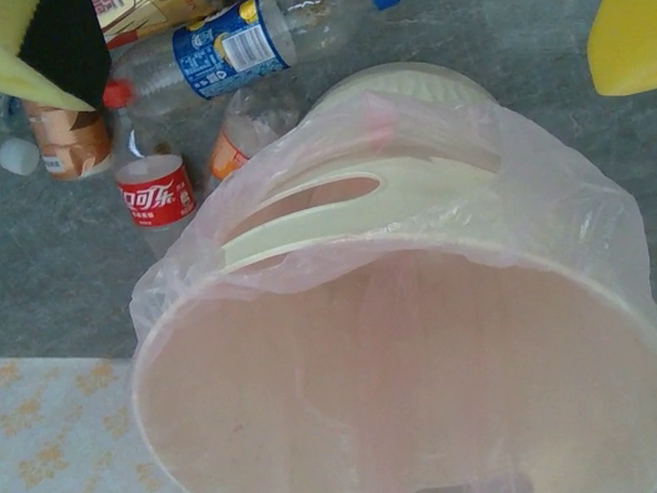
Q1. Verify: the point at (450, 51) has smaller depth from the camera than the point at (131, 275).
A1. yes

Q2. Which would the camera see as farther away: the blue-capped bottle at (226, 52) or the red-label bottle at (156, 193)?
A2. the red-label bottle

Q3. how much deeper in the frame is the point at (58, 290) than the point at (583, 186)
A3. 18.0 in

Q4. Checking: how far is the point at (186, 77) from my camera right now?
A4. 15.4 in

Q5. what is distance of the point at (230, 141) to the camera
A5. 16.8 in

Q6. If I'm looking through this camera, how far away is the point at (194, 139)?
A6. 19.0 in

